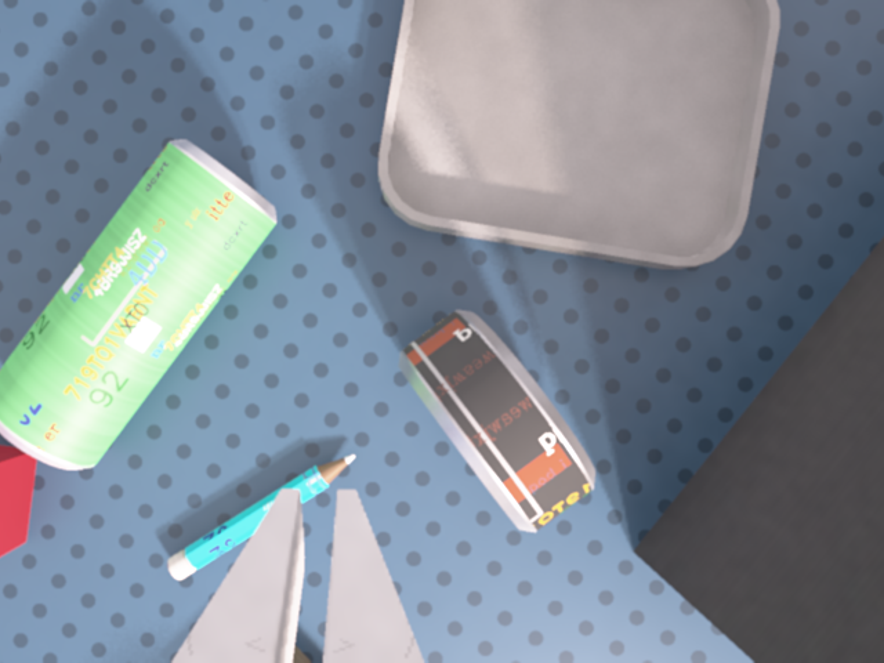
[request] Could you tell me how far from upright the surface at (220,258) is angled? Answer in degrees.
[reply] 37 deg
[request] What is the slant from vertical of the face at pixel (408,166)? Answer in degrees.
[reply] 90 deg
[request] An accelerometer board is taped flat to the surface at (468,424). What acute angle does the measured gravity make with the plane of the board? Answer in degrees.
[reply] 78 deg
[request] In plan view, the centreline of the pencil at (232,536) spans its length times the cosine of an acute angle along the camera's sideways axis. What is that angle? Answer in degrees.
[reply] 33 deg
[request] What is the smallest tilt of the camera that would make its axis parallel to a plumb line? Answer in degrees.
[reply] 3 deg
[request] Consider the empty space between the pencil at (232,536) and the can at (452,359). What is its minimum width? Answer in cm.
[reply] 4 centimetres
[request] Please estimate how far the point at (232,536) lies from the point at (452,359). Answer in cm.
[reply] 13 centimetres
